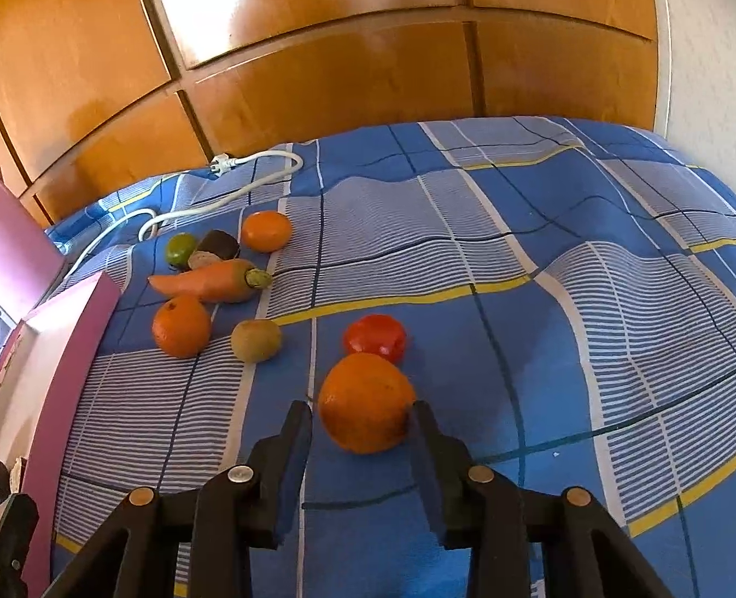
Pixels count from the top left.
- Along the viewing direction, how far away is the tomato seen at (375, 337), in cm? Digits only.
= 15.4
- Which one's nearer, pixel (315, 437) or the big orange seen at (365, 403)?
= big orange seen at (365, 403)
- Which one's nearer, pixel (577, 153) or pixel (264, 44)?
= pixel (577, 153)
